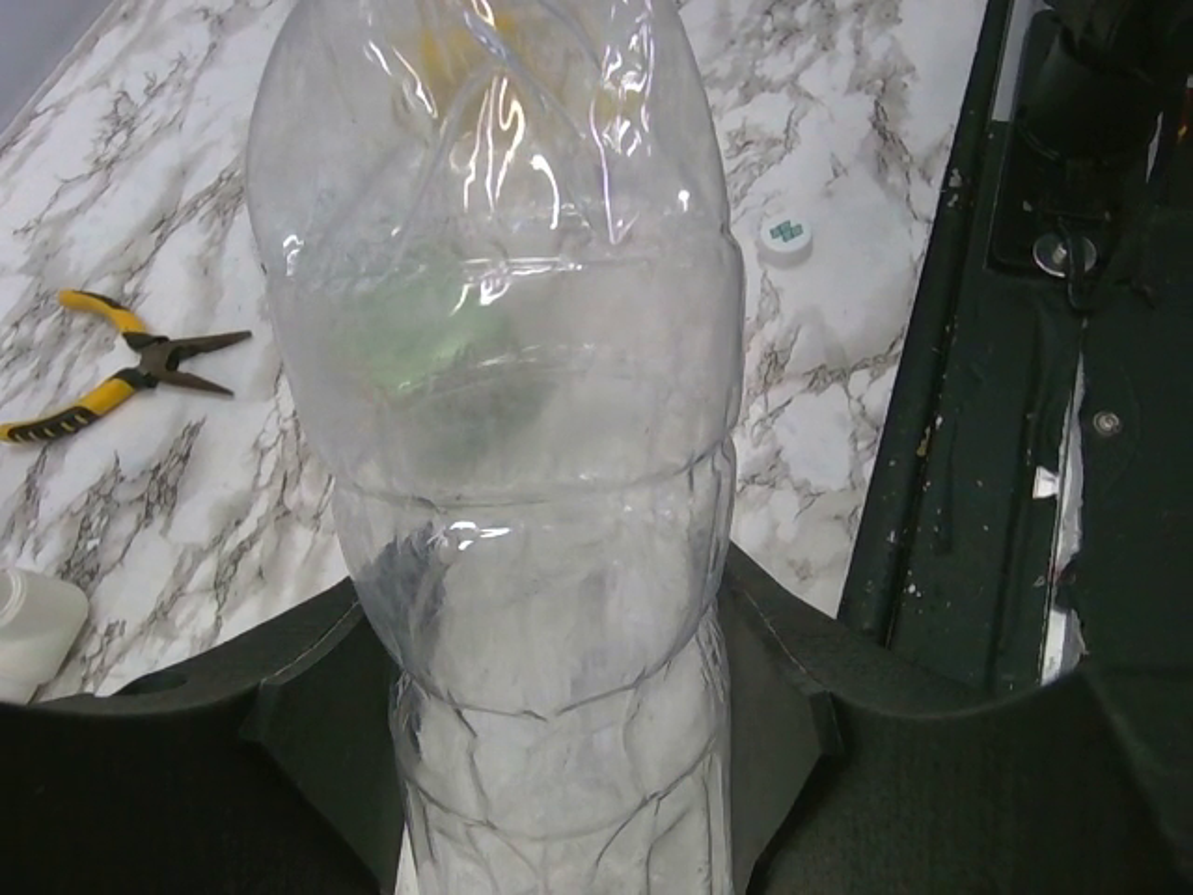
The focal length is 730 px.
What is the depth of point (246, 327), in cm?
46.5
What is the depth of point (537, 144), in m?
0.101
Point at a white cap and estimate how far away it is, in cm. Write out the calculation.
Position in the image: (785, 234)
Edges: (757, 239), (811, 239)
Size in pixels = 811 − 757 = 54 px
Physical size ≈ 3.0 cm
Depth = focal length × physical size / size in pixels = 730 × 3.0 / 54 = 40.6 cm
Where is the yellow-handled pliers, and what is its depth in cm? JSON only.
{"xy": [159, 353], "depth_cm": 45.3}
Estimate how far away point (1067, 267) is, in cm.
38.3
